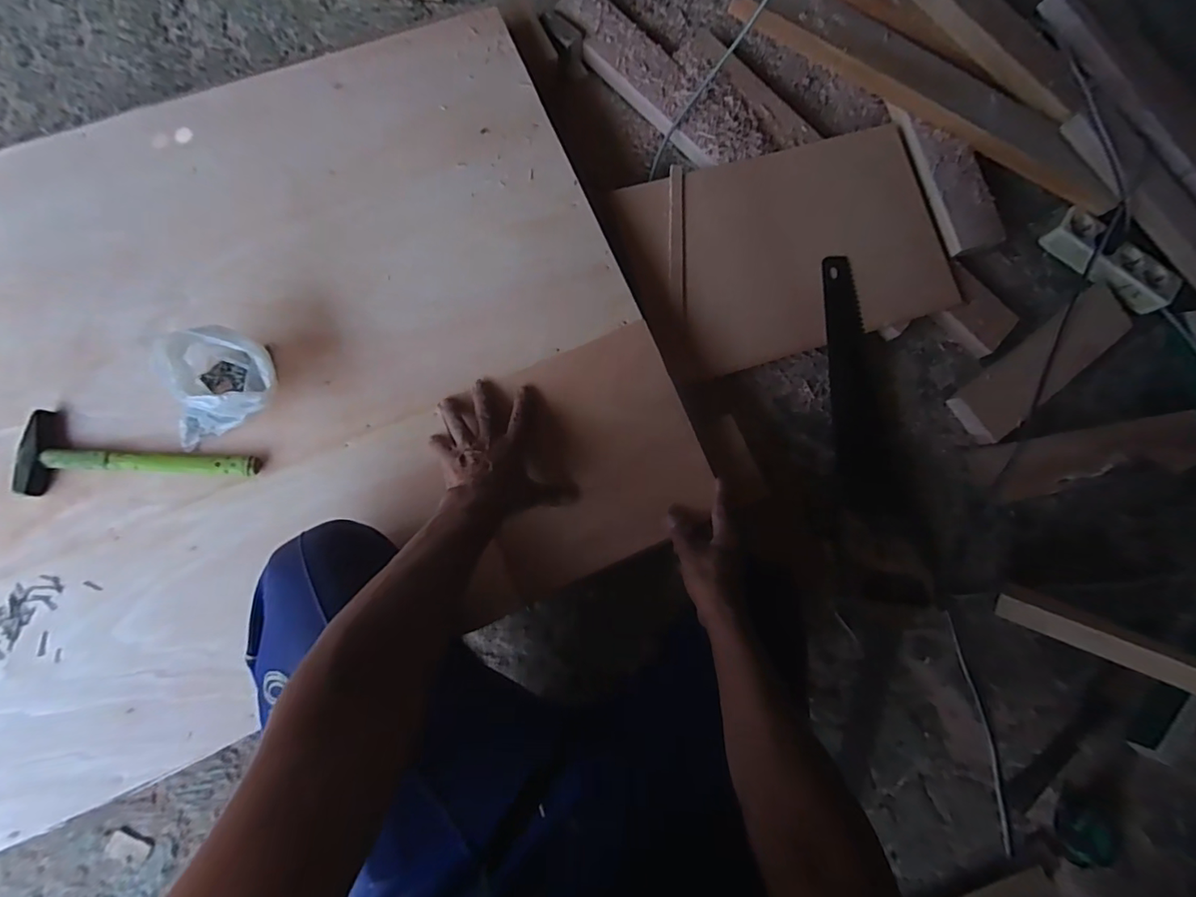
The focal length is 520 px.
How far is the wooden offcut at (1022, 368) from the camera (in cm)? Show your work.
Edges: (964, 427), (1120, 303)
Real span across the view ≈ 28.7 cm
Span in the image = √((1120 − 964)² + (427 − 303)²) = 199 px
Depth = focal length × real span / span in the image = 520 × 28.7 / 199 = 75.0 cm
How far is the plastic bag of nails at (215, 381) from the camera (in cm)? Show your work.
Edges: (192, 328), (223, 434)
Real span across the view ≈ 11.9 cm
Span in the image = √((223 − 192)² + (434 − 328)²) = 110 px
Depth = focal length × real span / span in the image = 520 × 11.9 / 110 = 56.3 cm
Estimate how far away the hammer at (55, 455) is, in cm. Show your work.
Edges: (15, 458), (263, 460)
Real span across the view ≈ 27.4 cm
Span in the image = √((263 − 15)² + (460 − 458)²) = 248 px
Depth = focal length × real span / span in the image = 520 × 27.4 / 248 = 57.5 cm
